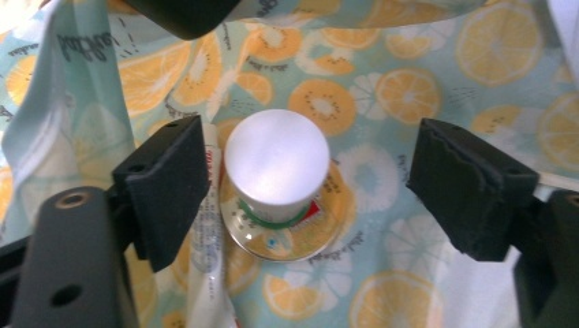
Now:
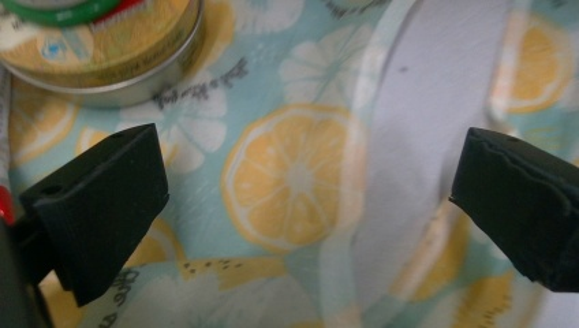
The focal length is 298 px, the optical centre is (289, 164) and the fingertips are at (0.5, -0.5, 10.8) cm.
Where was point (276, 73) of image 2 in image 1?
[382, 243]
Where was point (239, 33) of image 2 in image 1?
[358, 213]
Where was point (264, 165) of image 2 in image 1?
[375, 309]
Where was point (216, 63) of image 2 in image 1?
[345, 235]
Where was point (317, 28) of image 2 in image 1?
[406, 210]
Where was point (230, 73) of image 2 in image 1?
[352, 241]
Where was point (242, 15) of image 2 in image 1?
[360, 200]
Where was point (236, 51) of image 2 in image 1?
[356, 225]
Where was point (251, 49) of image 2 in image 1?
[365, 224]
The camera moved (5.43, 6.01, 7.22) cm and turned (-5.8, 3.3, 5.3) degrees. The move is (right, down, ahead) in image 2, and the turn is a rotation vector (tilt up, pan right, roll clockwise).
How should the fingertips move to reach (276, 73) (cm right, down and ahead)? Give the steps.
In image 1: (382, 243)
Lens distortion: small
Corrected for the turn = (382, 243) rotated by (5.8, -3.3, -5.3) degrees = (367, 203)
Disparity in y = 203 − 73 = 130 px
Pixels from centre = 203 − 164 = 39 px
Depth = (focal length × move down − pixels from centre × move ahead) / disparity = (298 × 6.01 − 39 × 7.22) / 130 = (1790.98 − 281.58) / 130 = 1509.4 / 130 = 11.6 cm
Right of the camera = (x − centre x) × depth / focal length = (276 − 289) × 11.6 / 298 = -0.5 cm
Down from the camera = (y − centre y) × depth / focal length = (73 − 164) × 11.6 / 298 = -3.5 cm
Offset = (right, down, depth) − fingertips = (-0.5, -3.5, 11.6) − (0.5, -0.5, 10.8) = (-1.0, -3.0, 0.8) cm
Would closing now pinch that exact spot? no
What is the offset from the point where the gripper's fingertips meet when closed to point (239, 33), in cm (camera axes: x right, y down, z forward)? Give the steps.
In image 1: (358, 213)
Lens distortion: small
Corrected for the turn = (358, 213) rotated by (5.8, -3.3, -5.3) degrees = (342, 176)
Disparity in y = 176 − 33 = 143 px
Pixels from centre = 176 − 164 = 12 px
Depth = (focal length × move down − pixels from centre × move ahead) / disparity = (298 × 6.01 − 12 × 7.22) / 143 = (1790.98 − 86.64) / 143 = 1704.34 / 143 = 11.9 cm
Right of the camera = (x − centre x) × depth / focal length = (239 − 289) × 11.9 / 298 = -2.0 cm
Down from the camera = (y − centre y) × depth / focal length = (33 − 164) × 11.9 / 298 = -5.2 cm
Offset = (right, down, depth) − fingertips = (-2.0, -5.2, 11.9) − (0.5, -0.5, 10.8) = (-2.5, -4.7, 1.1) cm
Would closing now pinch that exact spot? no
